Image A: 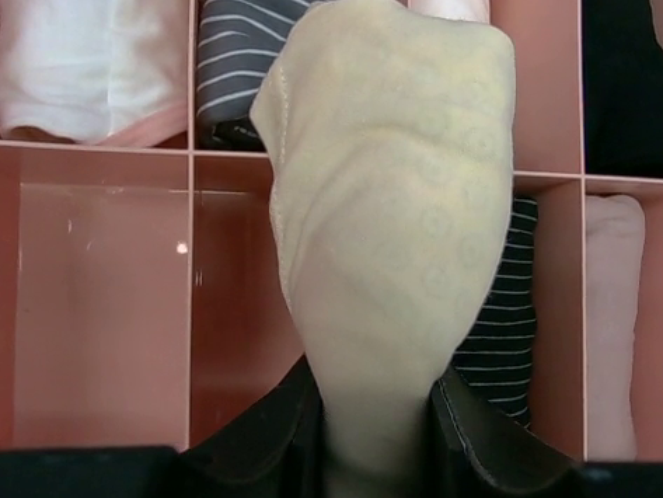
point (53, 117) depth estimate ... 15.6 centimetres
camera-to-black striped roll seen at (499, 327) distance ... 17.6 centimetres
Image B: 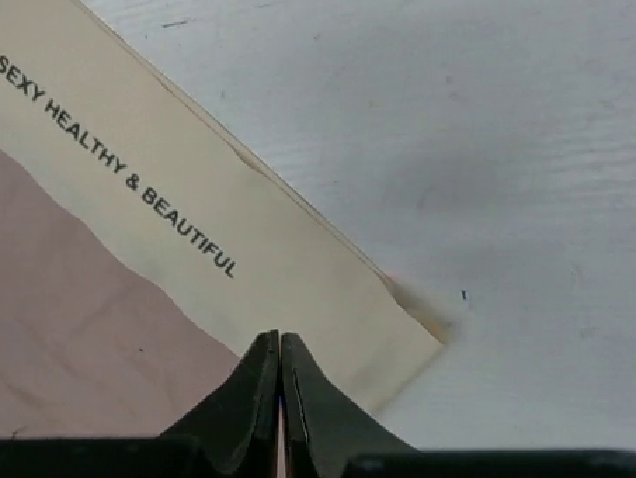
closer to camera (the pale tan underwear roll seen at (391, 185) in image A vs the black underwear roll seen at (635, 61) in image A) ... the pale tan underwear roll
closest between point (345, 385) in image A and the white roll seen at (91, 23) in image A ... point (345, 385) in image A
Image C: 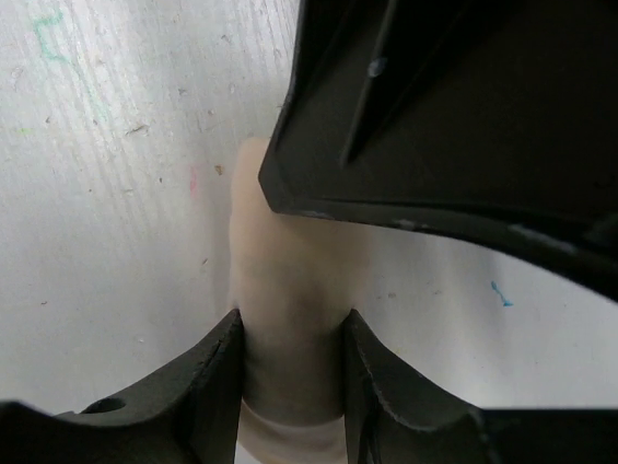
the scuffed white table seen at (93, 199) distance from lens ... 14.1 centimetres
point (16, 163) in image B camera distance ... 23.3 centimetres
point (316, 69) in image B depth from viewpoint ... 18.6 centimetres
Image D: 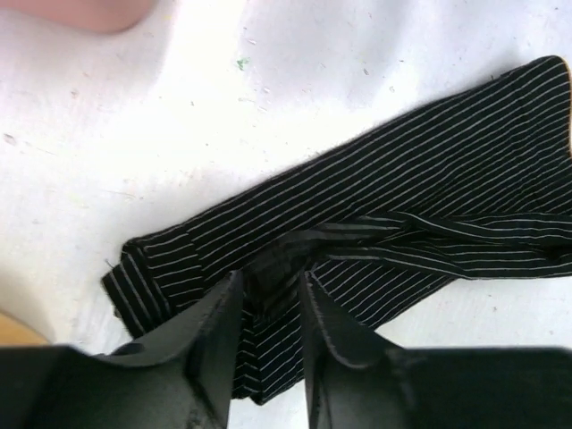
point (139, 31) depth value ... 16.4 centimetres
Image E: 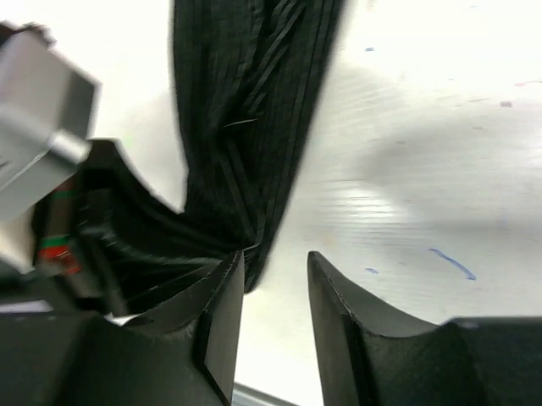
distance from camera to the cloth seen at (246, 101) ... 20.4 centimetres
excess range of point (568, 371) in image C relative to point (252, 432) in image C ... 6.7 centimetres
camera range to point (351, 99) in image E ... 17.5 centimetres
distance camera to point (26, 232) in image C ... 13.7 centimetres
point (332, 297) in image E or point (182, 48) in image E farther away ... point (182, 48) in image E
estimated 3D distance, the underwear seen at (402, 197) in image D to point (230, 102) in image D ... 10.9 centimetres
